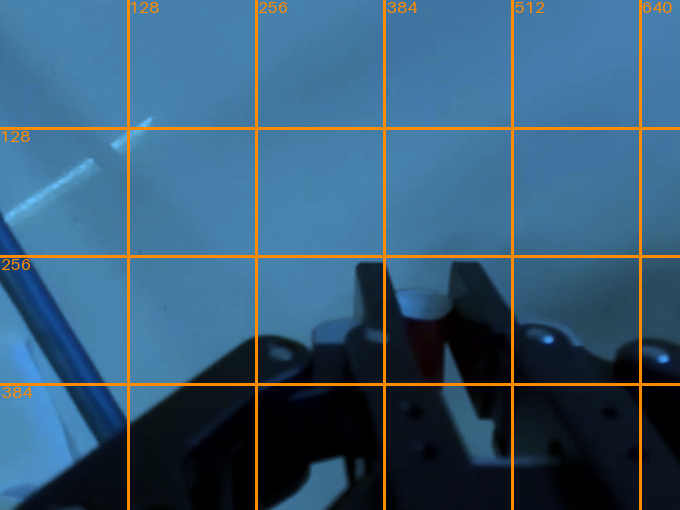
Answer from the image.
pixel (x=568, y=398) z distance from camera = 104mm
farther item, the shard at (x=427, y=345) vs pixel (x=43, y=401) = Pixel (x=43, y=401)
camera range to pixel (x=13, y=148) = 189mm
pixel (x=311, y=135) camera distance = 197mm
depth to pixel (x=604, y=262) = 226mm
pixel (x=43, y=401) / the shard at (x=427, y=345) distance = 142mm
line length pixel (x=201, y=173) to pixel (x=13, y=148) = 55mm
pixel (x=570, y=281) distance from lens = 228mm
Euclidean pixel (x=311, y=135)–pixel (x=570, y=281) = 99mm
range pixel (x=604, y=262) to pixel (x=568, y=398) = 134mm
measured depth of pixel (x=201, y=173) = 198mm
